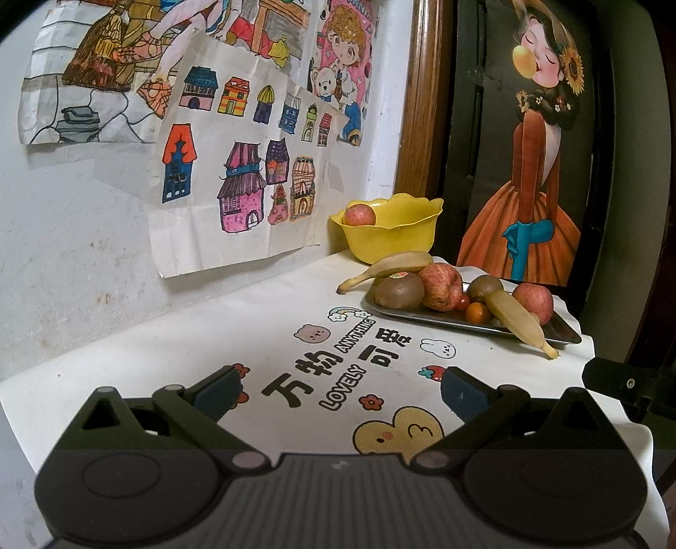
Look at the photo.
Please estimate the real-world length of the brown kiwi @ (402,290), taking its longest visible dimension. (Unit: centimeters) About 6.3 centimeters.
